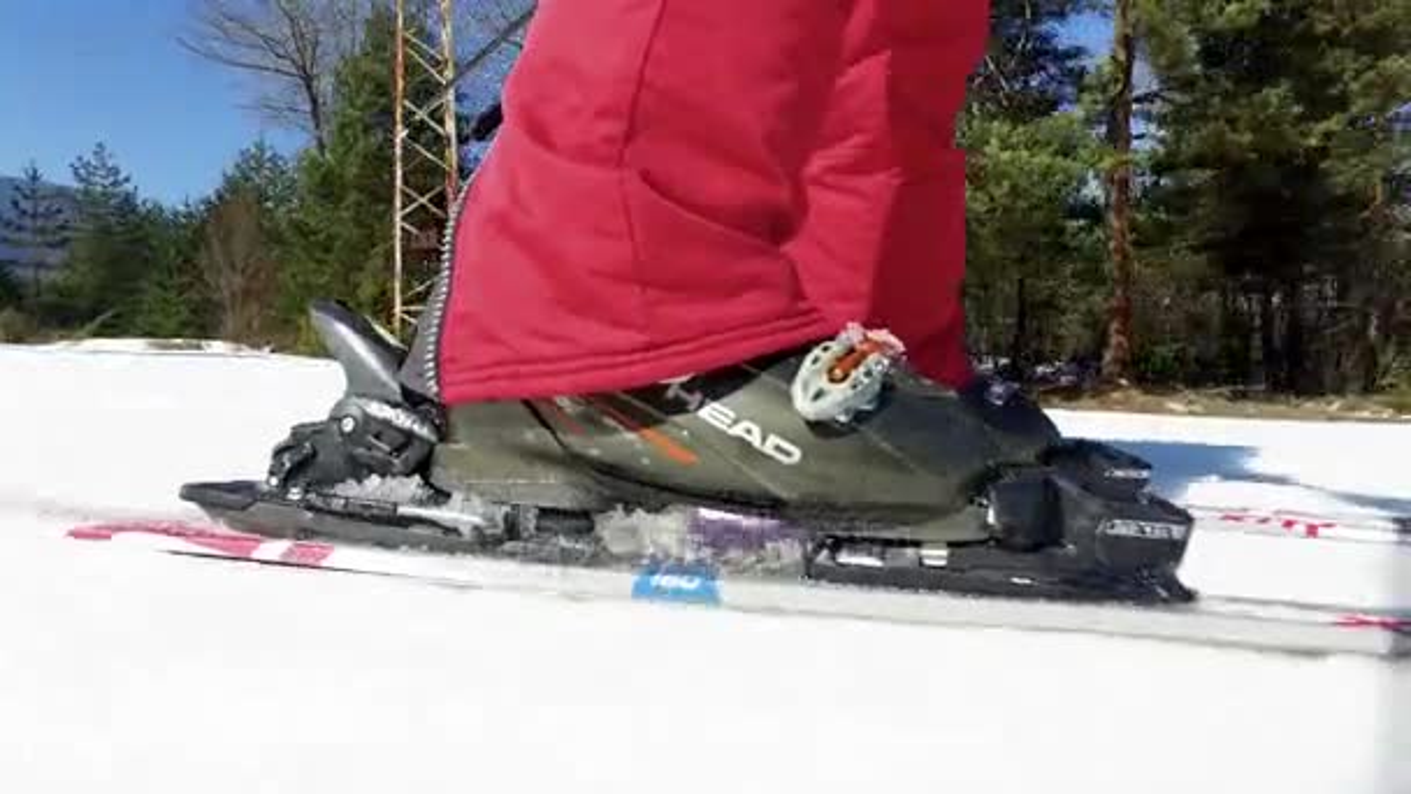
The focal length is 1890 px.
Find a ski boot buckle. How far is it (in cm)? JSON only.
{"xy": [845, 374], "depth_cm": 86.4}
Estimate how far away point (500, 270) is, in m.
0.88
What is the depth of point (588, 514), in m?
0.87
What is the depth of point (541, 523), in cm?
87.4
